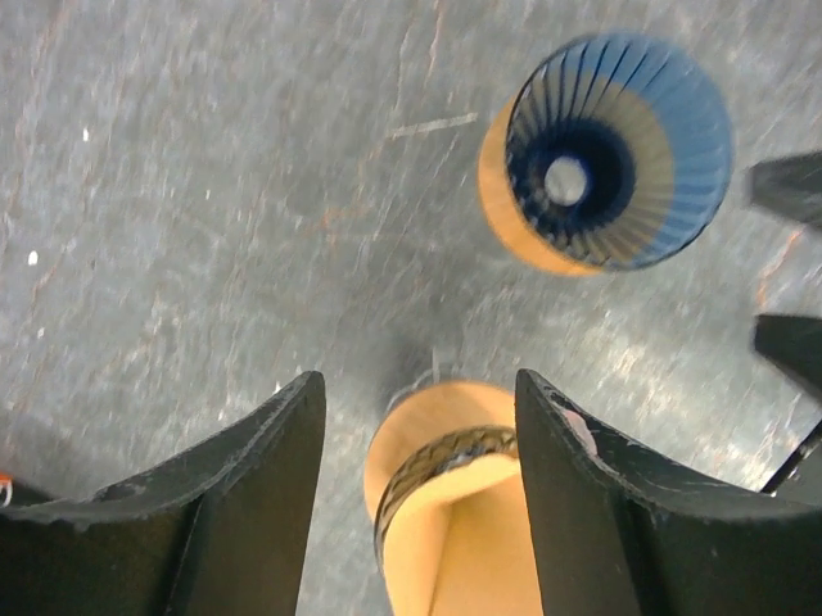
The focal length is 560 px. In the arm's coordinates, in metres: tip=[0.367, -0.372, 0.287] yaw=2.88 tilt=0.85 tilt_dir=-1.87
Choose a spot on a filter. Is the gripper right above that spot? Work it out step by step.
Filter: at (618, 148)
Spot straight below the gripper: (408, 322)
Error right in the image ≈ 0.105 m
Error up in the image ≈ 0.094 m
Image right, in the arm's axes = (cos(yaw), sin(yaw)) = (cos(2.88), sin(2.88)) = (-0.966, 0.259)
Image up, in the arm's axes = (-sin(yaw), cos(yaw)) = (-0.259, -0.966)
Move = error right × image right + error up × image up = 0.105 × (-0.966, 0.259) + 0.094 × (-0.259, -0.966) = (-0.126, -0.064) m
Goal = tip + move = (0.367, -0.372) + (-0.126, -0.064) = (0.241, -0.436) m
Distance to move = √((-0.126)² + (-0.064)²) = 0.141 m
Lined up (within 0.02 m)? 0.141 ≥ 0.02, so no
